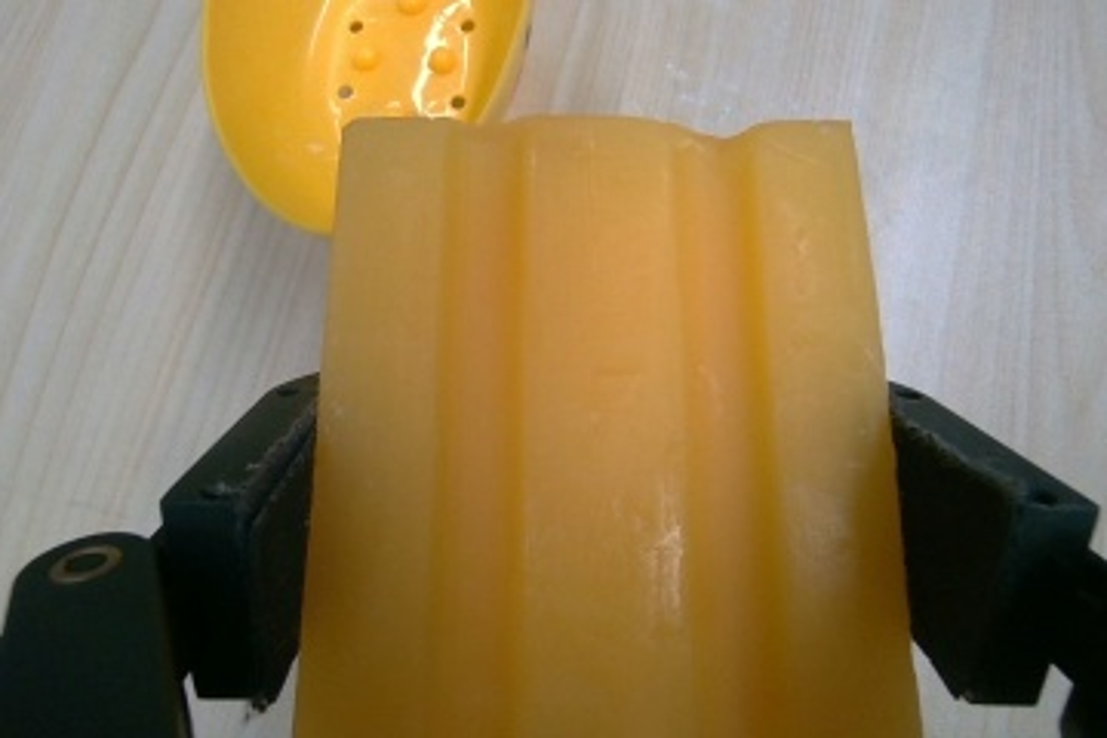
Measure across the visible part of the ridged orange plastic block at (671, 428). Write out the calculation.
True size ≈ 6.6 cm
Endpoints: (321, 428), (887, 428)
Apparent size = 887 − 321 = 566 px
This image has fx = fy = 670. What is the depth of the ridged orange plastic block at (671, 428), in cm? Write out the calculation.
Depth = focal length × true size / apparent size = 670 × 6.6 / 566 = 7.8 cm
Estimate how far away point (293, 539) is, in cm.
7.4
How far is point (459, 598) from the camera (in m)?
0.073
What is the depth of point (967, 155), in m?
0.194
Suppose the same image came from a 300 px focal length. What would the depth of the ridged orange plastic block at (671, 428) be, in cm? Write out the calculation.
Depth = focal length × true size / apparent size = 300 × 6.6 / 566 = 3.5 cm
